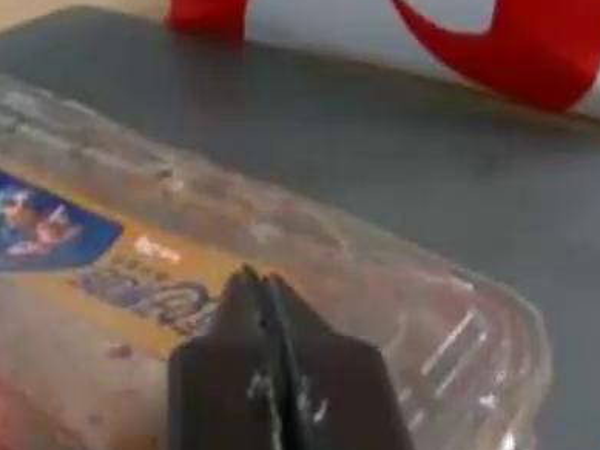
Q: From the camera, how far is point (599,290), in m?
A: 0.254 m
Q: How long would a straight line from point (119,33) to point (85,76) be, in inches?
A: 2.7 in
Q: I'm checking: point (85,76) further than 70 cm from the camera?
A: no
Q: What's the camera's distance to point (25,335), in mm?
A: 180 mm
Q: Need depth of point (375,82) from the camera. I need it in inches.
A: 15.4 in
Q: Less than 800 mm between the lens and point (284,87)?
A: yes
